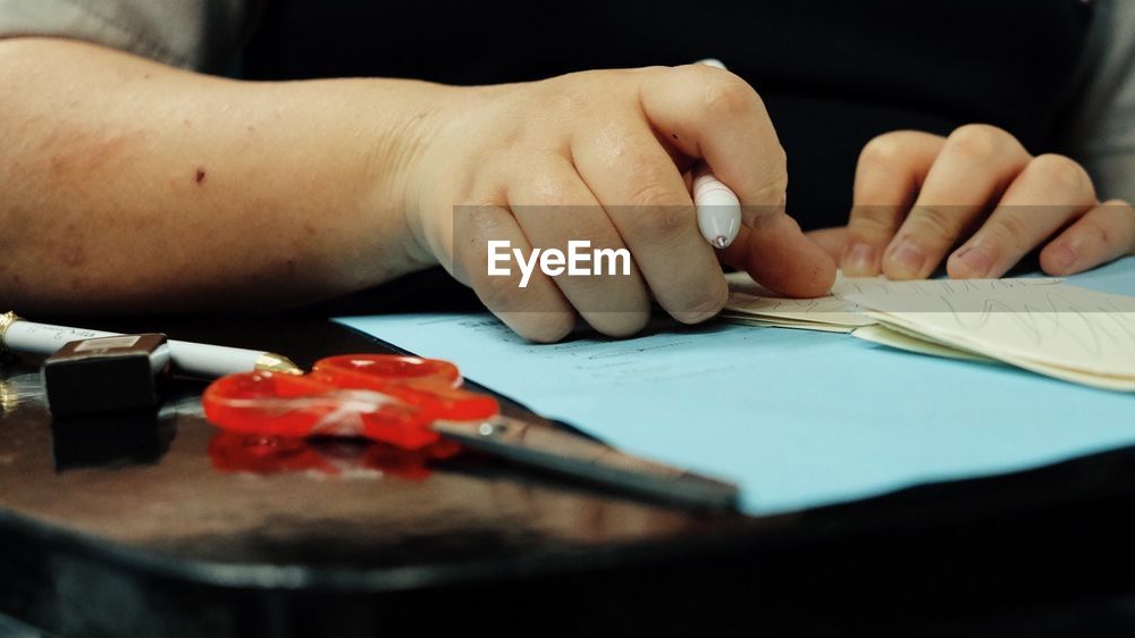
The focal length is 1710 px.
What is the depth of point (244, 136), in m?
0.555
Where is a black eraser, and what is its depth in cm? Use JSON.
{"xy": [106, 375], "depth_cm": 42.1}
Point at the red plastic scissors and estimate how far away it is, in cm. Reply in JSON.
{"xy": [428, 420], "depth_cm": 38.3}
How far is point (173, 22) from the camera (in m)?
0.664
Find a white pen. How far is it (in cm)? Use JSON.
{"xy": [178, 350], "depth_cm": 44.9}
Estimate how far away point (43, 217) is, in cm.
55.8
